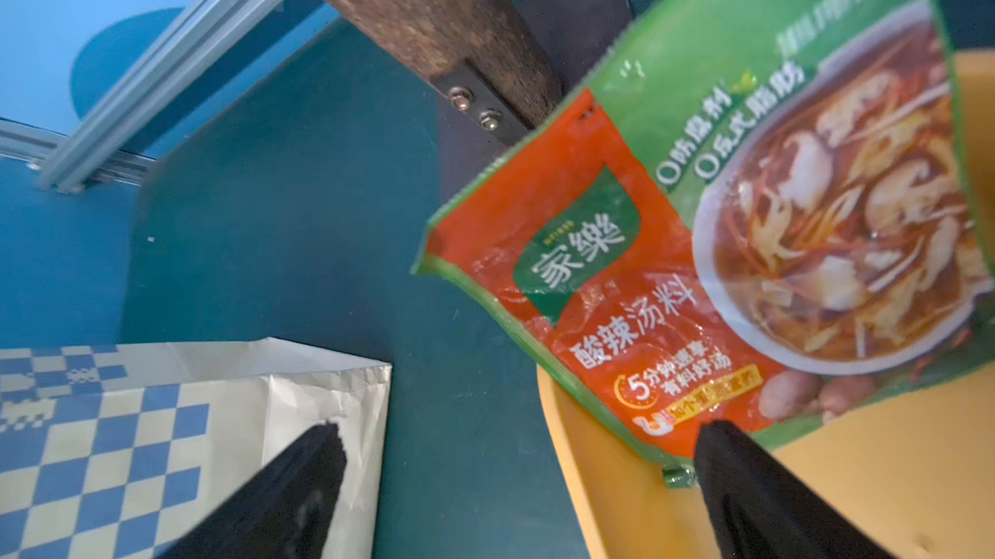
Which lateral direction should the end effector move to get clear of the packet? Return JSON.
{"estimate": "left"}
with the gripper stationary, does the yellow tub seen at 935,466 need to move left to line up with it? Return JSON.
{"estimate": true}
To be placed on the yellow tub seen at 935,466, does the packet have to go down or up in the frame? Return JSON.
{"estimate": "down"}
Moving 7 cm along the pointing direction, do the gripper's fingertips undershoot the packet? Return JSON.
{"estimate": false}
